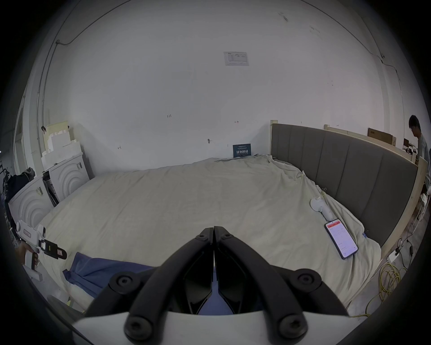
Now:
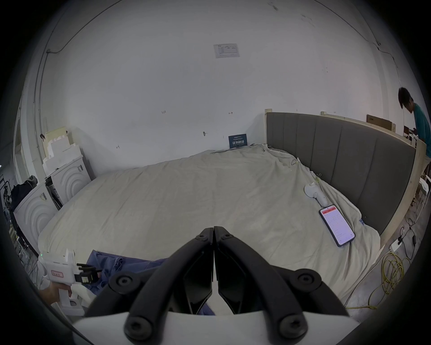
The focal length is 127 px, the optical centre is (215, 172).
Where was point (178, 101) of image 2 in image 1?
[184, 106]
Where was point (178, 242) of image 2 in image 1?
hidden
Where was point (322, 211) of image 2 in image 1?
[327, 225]
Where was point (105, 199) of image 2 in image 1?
[104, 201]
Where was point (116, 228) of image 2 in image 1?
[115, 234]
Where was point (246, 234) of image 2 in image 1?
[254, 248]
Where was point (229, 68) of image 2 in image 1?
[238, 77]
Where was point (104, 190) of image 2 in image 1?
[103, 191]
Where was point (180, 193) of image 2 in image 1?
[184, 202]
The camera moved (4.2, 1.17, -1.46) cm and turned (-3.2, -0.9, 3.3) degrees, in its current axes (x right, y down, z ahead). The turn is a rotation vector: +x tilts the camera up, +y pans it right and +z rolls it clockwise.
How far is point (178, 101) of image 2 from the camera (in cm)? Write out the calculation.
Match in image 1: (184, 106)
Lens distortion: too large to triangulate
Estimated depth ≈ 102.1 cm
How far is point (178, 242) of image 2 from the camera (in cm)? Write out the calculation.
Match in image 1: hidden, so can't triangulate
Estimated depth ≈ 36.7 cm
